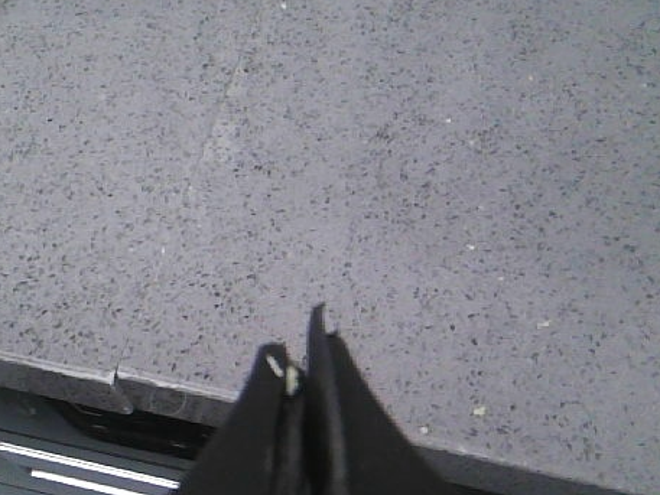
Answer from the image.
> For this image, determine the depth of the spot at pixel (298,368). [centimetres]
~10.3 cm
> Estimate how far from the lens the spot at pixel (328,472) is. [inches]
~3.2 in
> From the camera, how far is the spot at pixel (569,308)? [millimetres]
~301 mm
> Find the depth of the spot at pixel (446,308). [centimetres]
~29.9 cm
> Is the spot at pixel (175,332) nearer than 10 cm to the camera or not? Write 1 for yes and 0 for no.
0
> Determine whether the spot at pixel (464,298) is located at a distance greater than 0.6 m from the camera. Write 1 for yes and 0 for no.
0
